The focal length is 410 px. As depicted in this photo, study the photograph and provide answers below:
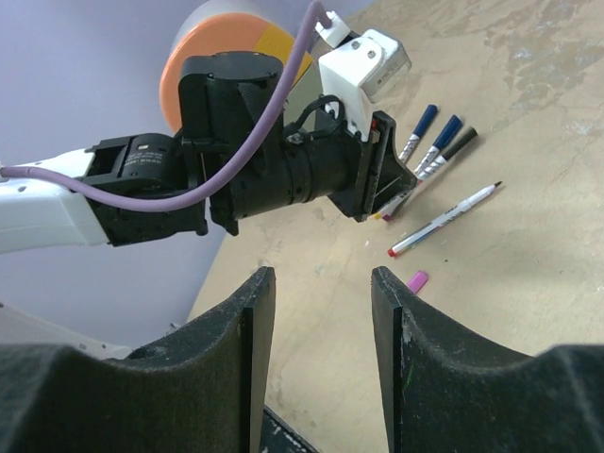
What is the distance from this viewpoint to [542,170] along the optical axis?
344 mm

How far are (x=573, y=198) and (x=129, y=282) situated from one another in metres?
0.718

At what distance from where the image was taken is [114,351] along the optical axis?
48.5 cm

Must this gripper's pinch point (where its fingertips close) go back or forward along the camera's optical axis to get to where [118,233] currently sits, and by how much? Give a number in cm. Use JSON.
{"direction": "forward", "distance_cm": 15.6}

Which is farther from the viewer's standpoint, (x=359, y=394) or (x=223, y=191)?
(x=359, y=394)

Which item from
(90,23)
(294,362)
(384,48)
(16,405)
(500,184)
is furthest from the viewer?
(90,23)

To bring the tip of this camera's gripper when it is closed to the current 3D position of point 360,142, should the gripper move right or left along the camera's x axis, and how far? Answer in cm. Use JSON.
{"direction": "right", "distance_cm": 3.9}

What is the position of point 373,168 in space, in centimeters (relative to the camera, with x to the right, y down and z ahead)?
(6.2, -5.0, 35.1)

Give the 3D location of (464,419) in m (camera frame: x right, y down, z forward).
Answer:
(0.022, 0.026, 0.054)

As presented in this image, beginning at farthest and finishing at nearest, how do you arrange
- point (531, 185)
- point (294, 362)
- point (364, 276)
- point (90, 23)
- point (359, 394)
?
point (90, 23) > point (294, 362) > point (364, 276) > point (359, 394) > point (531, 185)

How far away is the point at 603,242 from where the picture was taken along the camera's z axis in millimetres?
281

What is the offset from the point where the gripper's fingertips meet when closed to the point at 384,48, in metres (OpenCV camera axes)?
(0.050, -0.143, 0.135)

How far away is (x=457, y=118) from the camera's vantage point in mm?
442

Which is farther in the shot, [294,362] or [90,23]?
[90,23]

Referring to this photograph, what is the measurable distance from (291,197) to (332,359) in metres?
0.211

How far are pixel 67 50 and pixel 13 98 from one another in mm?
117

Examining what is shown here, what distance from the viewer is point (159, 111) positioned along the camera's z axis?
784 mm

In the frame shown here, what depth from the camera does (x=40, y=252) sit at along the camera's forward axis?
0.696 metres

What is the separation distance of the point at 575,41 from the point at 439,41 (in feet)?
0.666

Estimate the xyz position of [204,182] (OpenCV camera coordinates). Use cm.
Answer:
(-6.9, -3.1, 29.7)

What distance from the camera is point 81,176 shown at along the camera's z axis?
0.944 ft

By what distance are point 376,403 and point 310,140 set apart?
0.814 feet

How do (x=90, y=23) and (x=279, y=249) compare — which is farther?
(x=90, y=23)

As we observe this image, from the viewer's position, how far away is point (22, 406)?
0.108 ft

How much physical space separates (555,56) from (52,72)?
0.732 metres

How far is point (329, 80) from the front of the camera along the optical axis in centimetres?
31.6

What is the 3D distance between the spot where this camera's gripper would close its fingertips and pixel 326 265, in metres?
0.380
